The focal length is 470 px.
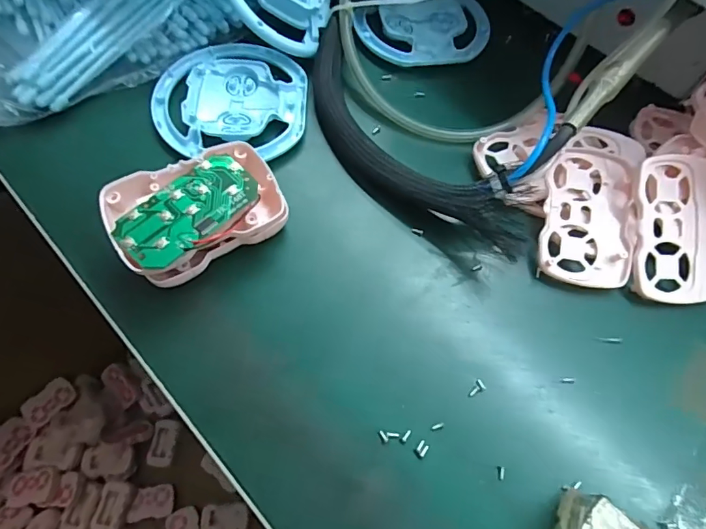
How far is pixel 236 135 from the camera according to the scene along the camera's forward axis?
31.4cm

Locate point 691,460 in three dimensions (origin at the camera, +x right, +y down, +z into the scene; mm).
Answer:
(180, 104, 251)

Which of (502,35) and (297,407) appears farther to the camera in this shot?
(502,35)

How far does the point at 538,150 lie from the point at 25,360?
93.2cm

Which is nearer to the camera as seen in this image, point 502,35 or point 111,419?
point 502,35

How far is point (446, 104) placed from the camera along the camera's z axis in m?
0.341

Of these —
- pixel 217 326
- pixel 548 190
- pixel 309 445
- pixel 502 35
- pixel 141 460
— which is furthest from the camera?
pixel 141 460

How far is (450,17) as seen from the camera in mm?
377

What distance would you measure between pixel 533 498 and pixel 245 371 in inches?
6.38

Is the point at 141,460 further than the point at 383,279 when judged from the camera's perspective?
Yes

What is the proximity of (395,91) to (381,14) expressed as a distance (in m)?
0.074

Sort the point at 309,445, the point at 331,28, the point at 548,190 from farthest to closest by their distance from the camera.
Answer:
the point at 331,28 > the point at 548,190 > the point at 309,445

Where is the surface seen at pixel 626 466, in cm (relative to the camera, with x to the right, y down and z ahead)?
(14.3, 10.6, 24.7)

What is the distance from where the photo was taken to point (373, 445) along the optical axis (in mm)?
240

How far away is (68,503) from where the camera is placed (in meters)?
0.808

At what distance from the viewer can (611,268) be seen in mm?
285

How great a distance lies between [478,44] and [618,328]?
0.758 ft

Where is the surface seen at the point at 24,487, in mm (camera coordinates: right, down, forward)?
(-570, 387, 820)

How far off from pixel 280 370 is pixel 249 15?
232mm

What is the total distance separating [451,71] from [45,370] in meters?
0.918

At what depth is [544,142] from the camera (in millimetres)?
265

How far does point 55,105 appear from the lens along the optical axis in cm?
30.7

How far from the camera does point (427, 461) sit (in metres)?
0.239
